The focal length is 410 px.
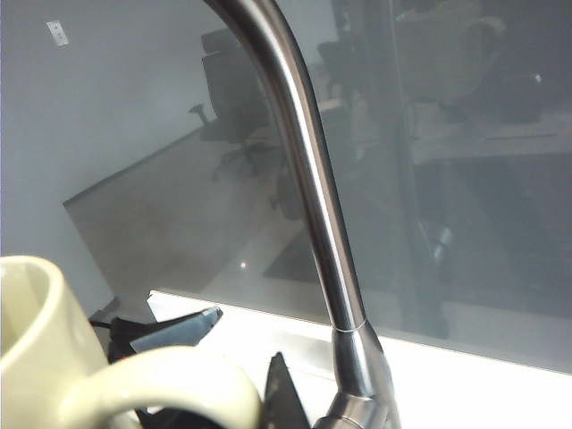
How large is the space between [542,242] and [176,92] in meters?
0.294

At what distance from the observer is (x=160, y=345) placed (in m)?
0.318

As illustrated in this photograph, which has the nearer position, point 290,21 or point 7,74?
point 290,21

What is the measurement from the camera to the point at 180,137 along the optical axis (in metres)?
0.366

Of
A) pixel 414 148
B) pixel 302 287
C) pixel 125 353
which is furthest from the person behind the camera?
pixel 302 287

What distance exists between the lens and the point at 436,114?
250mm

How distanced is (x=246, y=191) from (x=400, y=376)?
215 mm

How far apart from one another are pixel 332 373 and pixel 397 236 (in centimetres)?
17.1

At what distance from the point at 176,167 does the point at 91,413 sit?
0.327 m

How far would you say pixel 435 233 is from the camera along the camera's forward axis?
11.54 inches

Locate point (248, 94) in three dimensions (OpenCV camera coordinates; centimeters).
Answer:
(-3.2, -9.0, 30.7)

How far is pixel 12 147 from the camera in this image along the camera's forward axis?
1.689 feet

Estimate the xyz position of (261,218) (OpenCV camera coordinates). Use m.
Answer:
(-0.027, 0.005, 0.371)

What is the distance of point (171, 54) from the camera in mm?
324

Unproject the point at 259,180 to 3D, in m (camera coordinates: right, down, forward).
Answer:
(-0.027, -0.028, 0.347)

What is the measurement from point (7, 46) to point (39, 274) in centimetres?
43.9

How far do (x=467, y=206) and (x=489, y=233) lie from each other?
2.4 cm

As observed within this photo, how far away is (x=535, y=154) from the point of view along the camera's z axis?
0.235m

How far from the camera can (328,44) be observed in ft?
0.850

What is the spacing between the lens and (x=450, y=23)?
22.1cm

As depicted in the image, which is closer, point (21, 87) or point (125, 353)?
point (125, 353)

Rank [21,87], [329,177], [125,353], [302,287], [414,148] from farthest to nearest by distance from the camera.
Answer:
[21,87] → [302,287] → [125,353] → [414,148] → [329,177]
